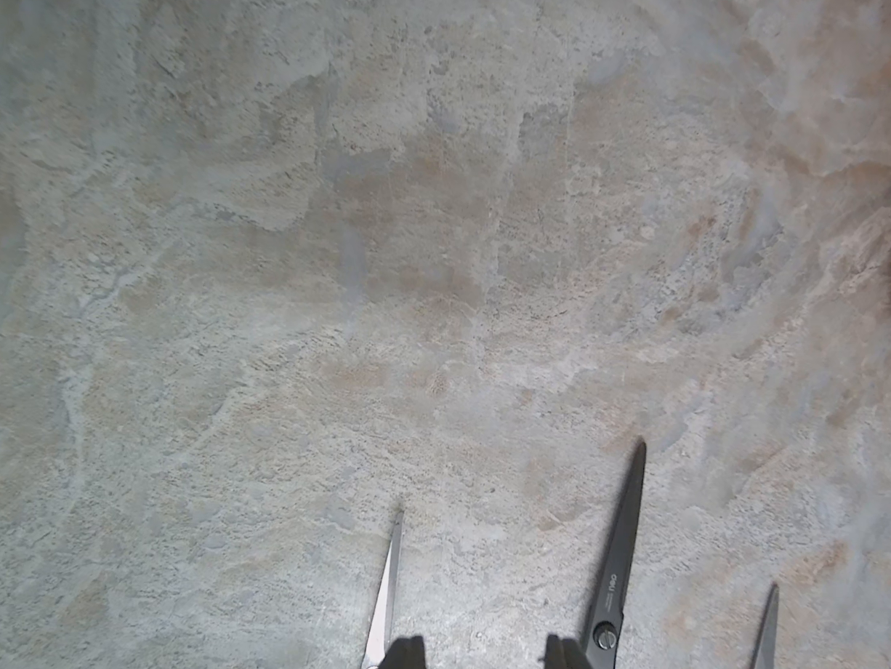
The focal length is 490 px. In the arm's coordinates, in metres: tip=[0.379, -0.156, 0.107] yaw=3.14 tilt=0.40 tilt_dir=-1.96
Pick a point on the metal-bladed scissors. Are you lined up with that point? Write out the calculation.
Metal-bladed scissors: at (606, 609)
Spot straight below the gripper: (456, 483)
Offset right in the image: about 0.060 m
Offset up in the image: about -0.051 m
Image right, in the arm's axes = (cos(yaw), sin(yaw)) = (cos(3.14), sin(3.14)) = (-1.000, 0.002)
Image up, in the arm's axes = (-sin(yaw), cos(yaw)) = (-0.002, -1.000)
Move = offset right * image right + offset up * image up = 0.060 * (-1.000, 0.002) + (-0.051) * (-0.002, -1.000) = (-0.060, 0.051) m
Target = tip + move = (0.379, -0.156) + (-0.060, 0.051) = (0.319, -0.105) m
Distance to move = sqrt((-0.060)^2 + 0.051^2) = 0.079 m
Lined up (within 0.02 m)? 0.079 >= 0.02, so no
